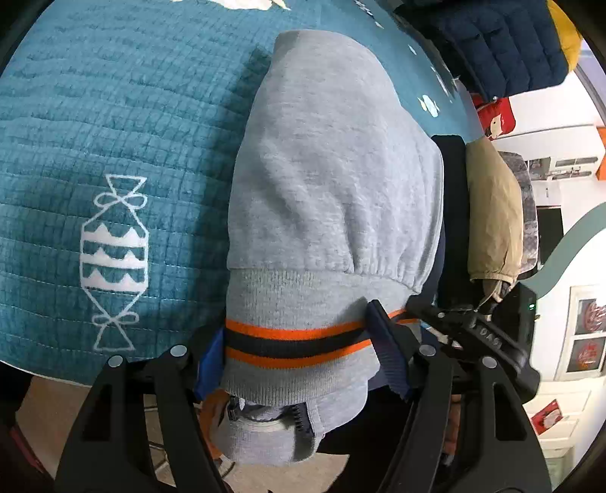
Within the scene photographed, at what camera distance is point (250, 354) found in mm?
88

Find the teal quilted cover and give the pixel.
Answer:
[114, 152]

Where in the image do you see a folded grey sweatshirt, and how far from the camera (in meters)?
(334,182), 0.102 meters

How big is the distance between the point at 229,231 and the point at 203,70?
12.0 centimetres

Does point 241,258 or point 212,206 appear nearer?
point 241,258

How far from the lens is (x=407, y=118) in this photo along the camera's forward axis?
158 mm

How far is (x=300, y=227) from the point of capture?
0.311ft

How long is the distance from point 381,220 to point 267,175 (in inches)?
2.55

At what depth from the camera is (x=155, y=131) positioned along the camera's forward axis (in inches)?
3.86

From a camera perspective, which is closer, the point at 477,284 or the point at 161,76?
the point at 161,76

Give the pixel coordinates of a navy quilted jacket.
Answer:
[500, 46]

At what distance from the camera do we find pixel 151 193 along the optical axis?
0.327 ft

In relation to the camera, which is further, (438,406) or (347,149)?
(347,149)

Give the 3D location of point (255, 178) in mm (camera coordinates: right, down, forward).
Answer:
(-21, -30, 98)

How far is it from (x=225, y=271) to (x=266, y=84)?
0.113 metres

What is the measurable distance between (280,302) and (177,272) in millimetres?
59

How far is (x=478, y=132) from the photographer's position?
0.743 metres

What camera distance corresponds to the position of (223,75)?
12.3 cm

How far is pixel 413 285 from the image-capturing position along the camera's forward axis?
0.525ft

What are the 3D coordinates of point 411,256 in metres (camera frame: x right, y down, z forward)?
(0.077, 0.008, 0.151)
